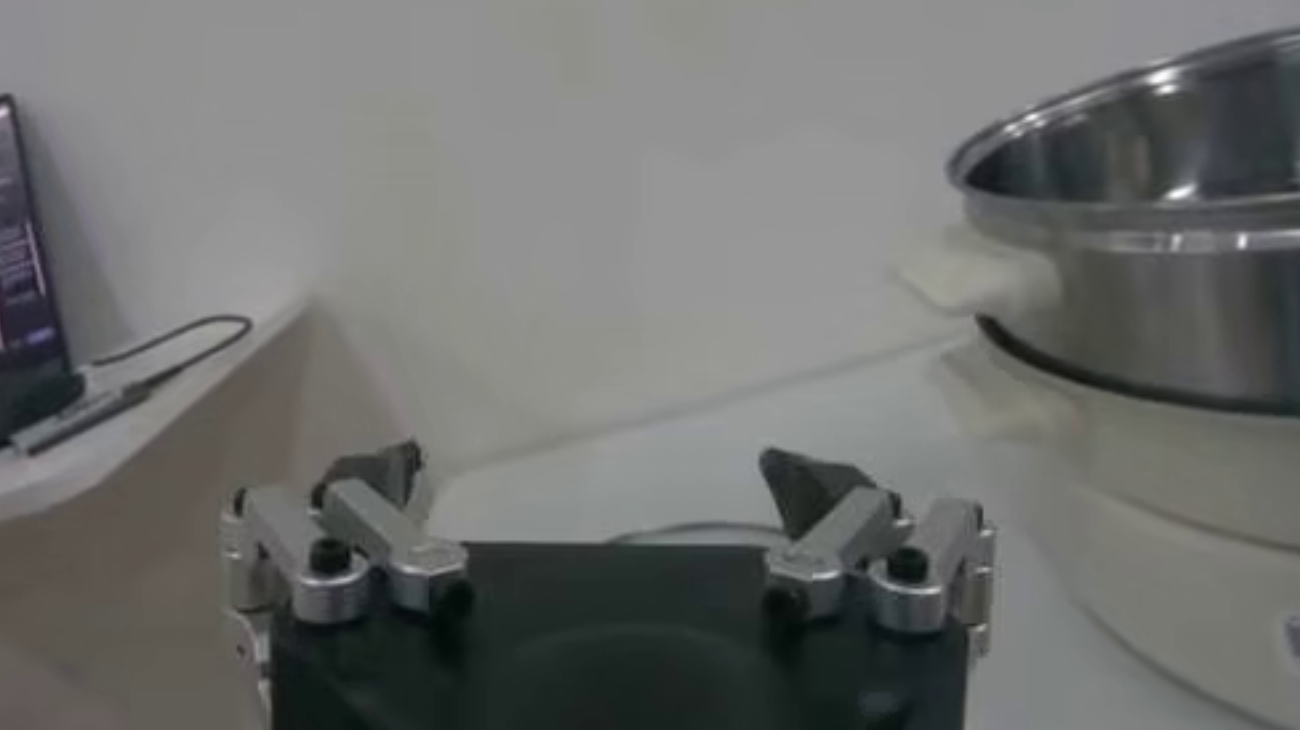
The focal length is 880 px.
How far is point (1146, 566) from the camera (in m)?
0.358
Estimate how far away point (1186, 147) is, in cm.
49.1
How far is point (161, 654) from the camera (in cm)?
95.1
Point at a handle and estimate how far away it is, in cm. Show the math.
Position in the image: (978, 278)
Endpoints: (896, 271), (1056, 271)
Span in pixels = 1056 − 896 = 160 px
Actual span ≈ 6.6 cm
Depth = focal length × actual span / span in pixels = 880 × 6.6 / 160 = 36.3 cm
